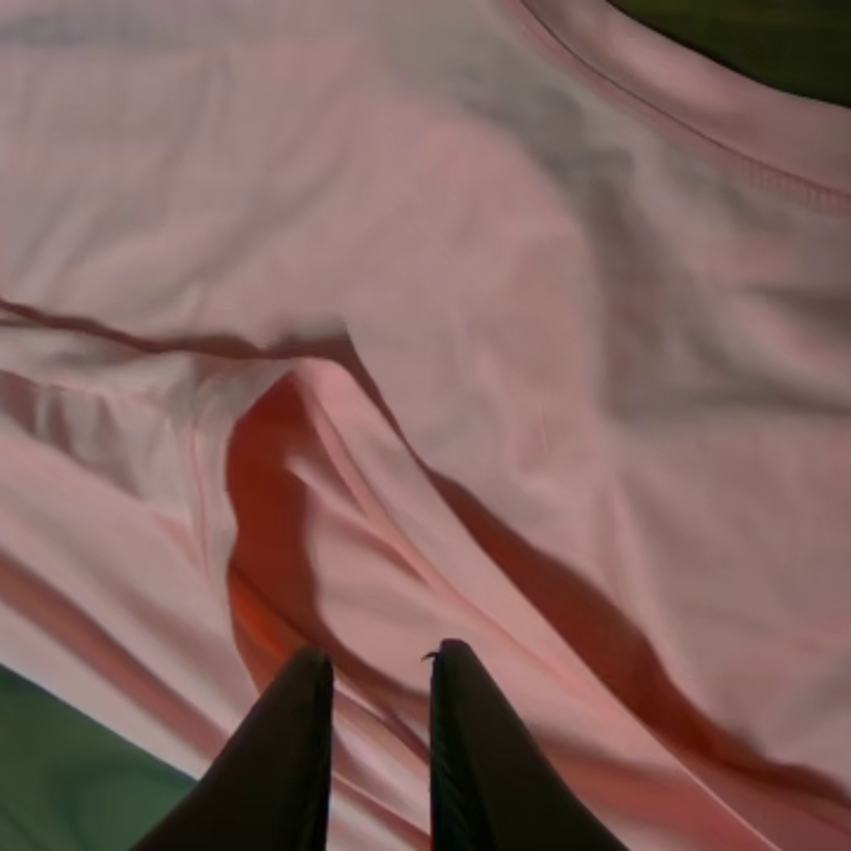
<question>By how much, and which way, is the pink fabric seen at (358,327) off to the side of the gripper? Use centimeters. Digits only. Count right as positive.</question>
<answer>-0.8</answer>
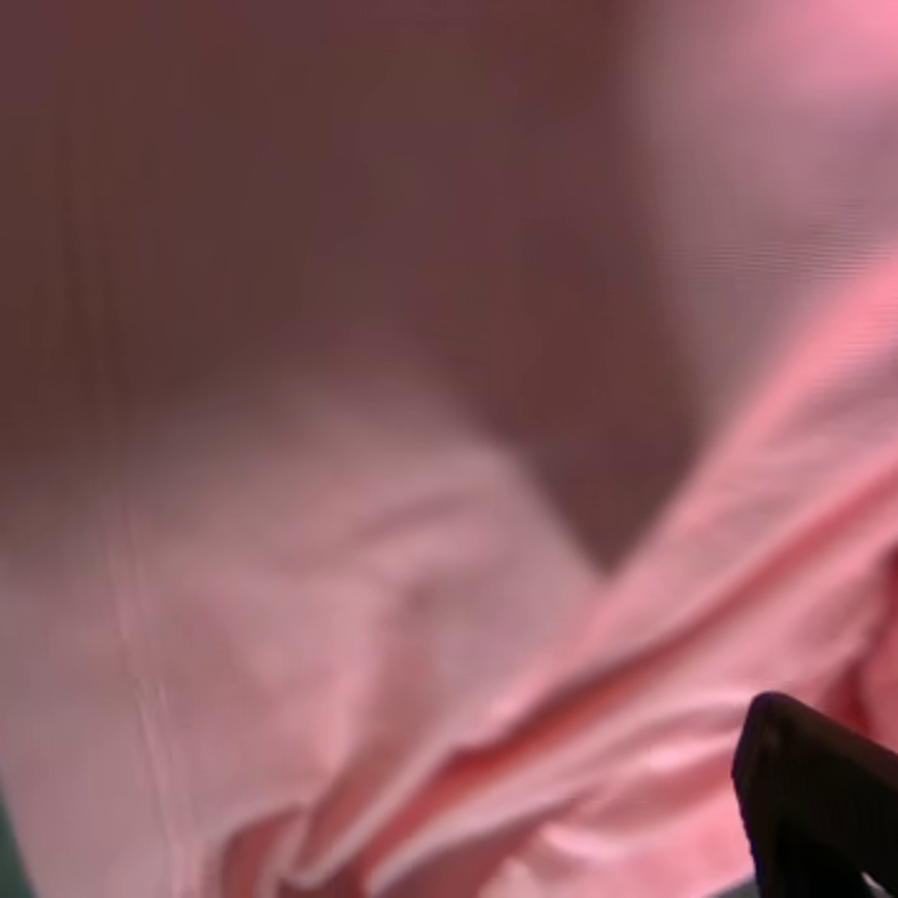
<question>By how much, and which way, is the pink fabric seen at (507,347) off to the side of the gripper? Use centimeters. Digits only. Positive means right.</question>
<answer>2.0</answer>
